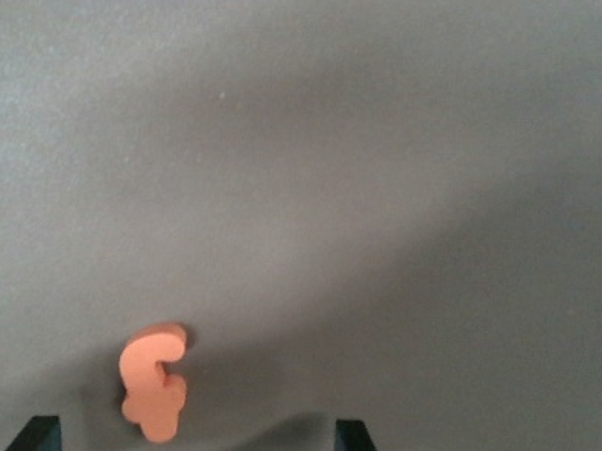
**Question:** What depth would a depth sensor at the camera report for pixel (579, 166)?
a) 6 in
b) 10 in
**Answer:** a)

**Question:** How far from the camera would you say pixel (579, 146) is?
a) 6 in
b) 13 in
c) 3 in
**Answer:** a)

**Question:** Say how far pixel (358, 53) is from pixel (295, 353).
a) 12 in
b) 2 in
c) 6 in
d) 3 in
**Answer:** d)

